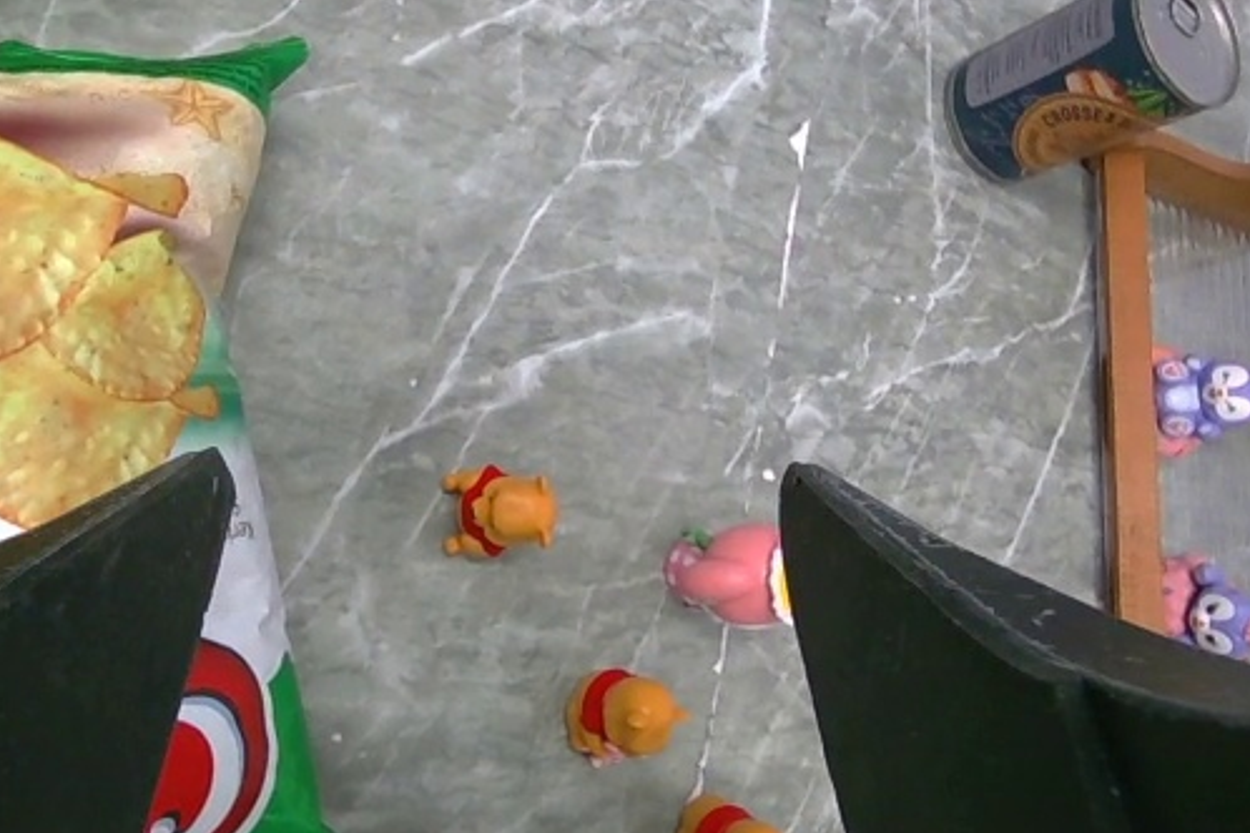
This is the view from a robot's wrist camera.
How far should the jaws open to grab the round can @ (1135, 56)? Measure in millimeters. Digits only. 68
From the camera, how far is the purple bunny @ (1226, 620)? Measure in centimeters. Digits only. 47.2
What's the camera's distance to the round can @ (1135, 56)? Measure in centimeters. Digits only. 42.6
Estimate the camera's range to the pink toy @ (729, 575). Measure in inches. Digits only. 13.9
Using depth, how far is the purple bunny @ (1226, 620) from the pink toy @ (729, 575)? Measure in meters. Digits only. 0.294
